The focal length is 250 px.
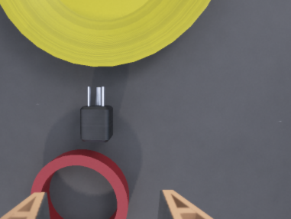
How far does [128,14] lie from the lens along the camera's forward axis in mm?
231

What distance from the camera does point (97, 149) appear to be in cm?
24.2

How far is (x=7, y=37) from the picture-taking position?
0.234 m

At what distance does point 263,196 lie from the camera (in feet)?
0.812

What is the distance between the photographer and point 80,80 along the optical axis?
0.238m

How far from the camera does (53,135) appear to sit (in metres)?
0.241

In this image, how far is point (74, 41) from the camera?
8.66 inches

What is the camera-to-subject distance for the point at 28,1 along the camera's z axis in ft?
0.717
